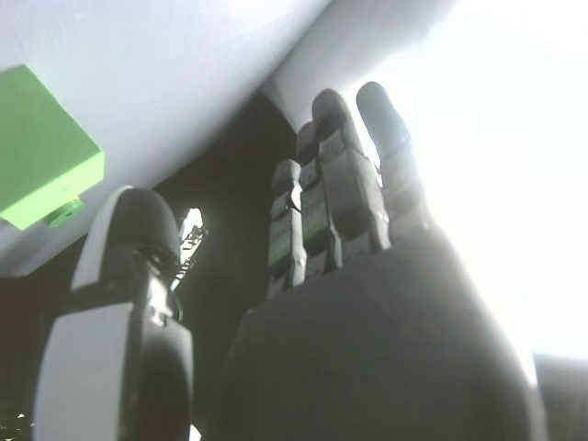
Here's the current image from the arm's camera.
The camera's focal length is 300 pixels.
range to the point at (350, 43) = 463 millimetres
